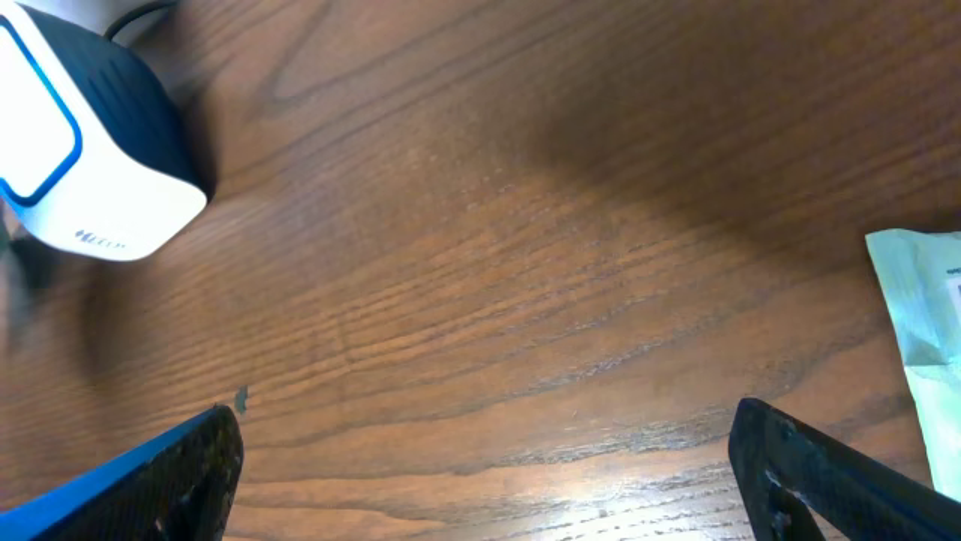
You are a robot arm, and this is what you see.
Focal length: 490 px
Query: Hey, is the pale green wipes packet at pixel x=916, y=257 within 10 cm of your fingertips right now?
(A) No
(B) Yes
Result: A
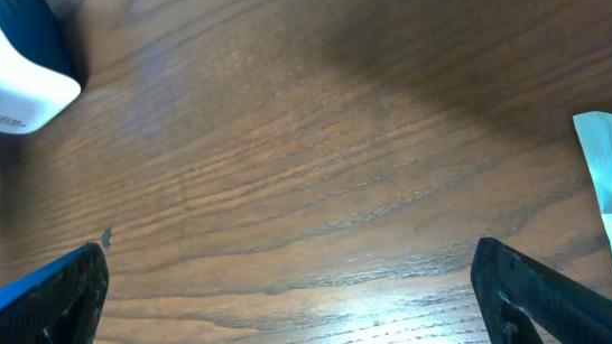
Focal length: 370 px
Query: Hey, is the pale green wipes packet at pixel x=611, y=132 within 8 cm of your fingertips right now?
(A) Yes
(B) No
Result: B
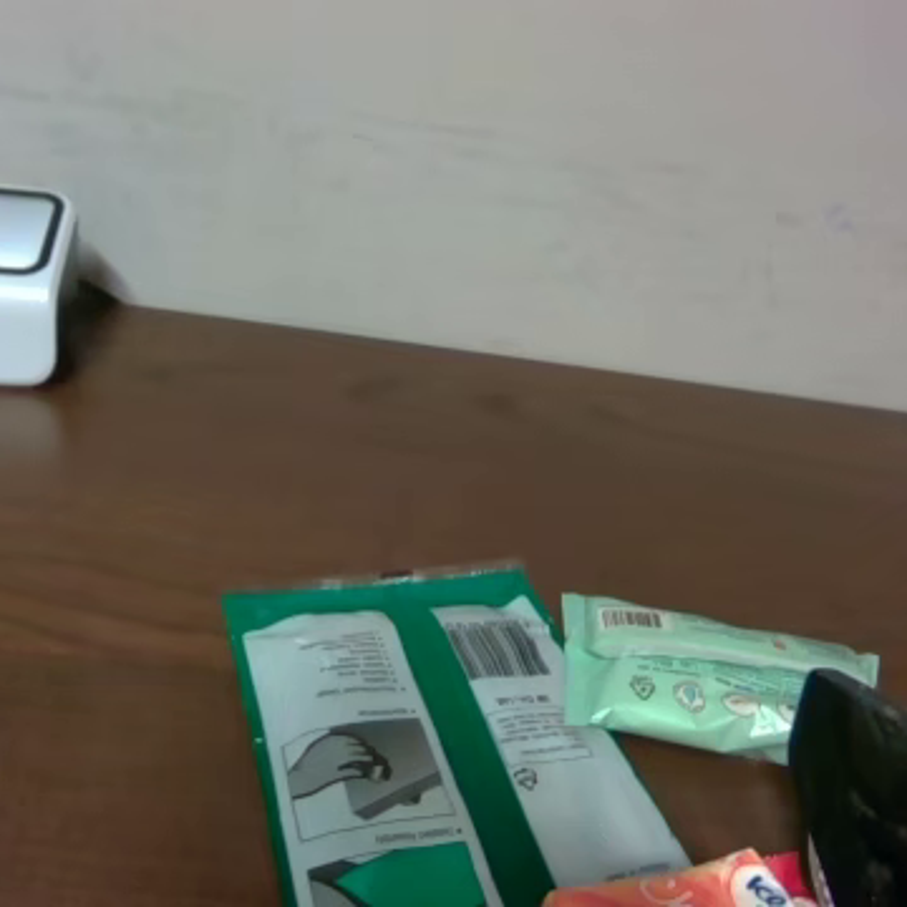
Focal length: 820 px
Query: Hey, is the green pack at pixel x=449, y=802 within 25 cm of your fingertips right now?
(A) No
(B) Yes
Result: B
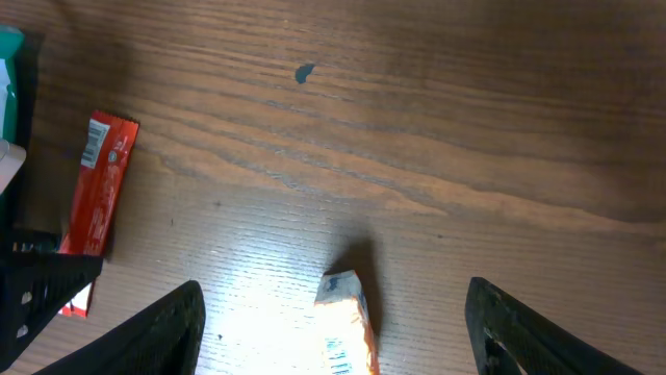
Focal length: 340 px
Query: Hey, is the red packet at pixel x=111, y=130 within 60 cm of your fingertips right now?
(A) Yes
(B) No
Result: A
